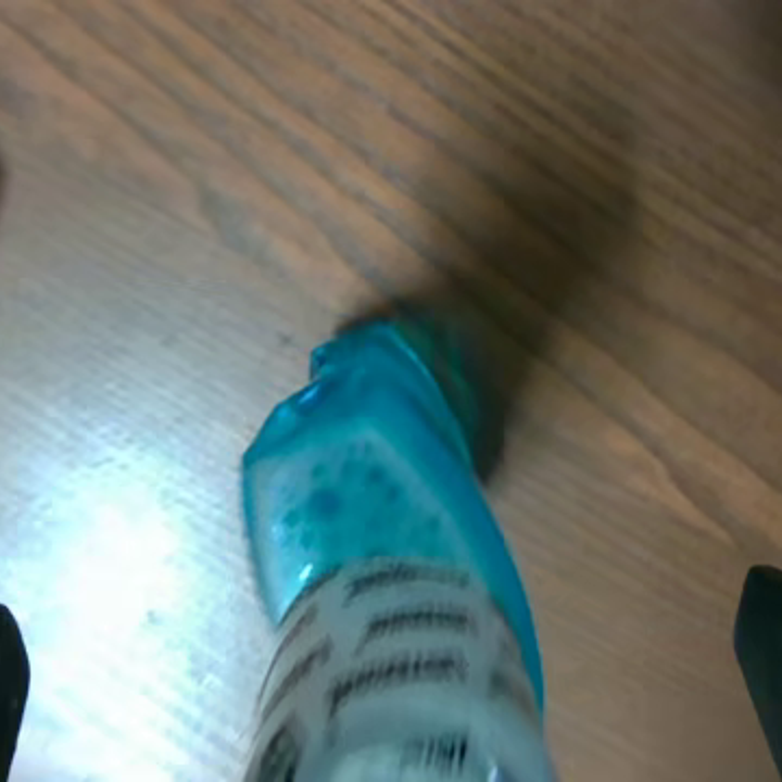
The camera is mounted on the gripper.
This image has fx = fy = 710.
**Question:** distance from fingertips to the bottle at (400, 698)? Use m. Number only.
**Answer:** 0.029

